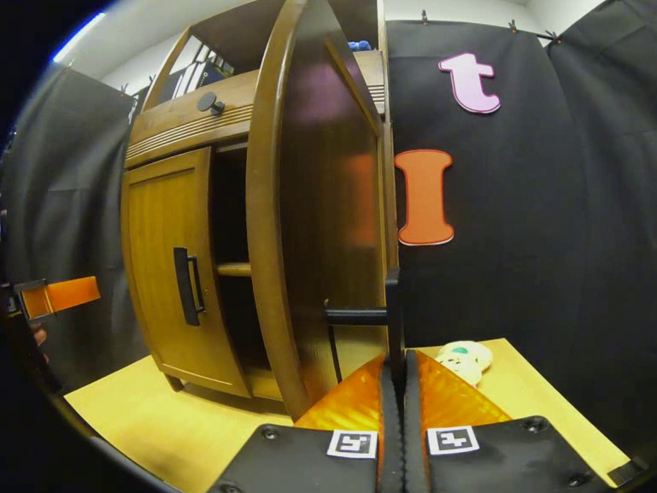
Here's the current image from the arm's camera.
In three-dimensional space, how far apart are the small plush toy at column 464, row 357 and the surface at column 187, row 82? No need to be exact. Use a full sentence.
The surface at column 187, row 82 lies at a distance from the small plush toy at column 464, row 357 of about 105 cm.
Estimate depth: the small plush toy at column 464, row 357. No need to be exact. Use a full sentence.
The range from the camera to the small plush toy at column 464, row 357 is 56 cm.
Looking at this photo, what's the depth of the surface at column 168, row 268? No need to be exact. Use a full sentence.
The surface at column 168, row 268 is at a depth of 47 cm.
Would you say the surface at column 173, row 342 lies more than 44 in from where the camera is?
no
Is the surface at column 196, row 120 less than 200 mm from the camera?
no
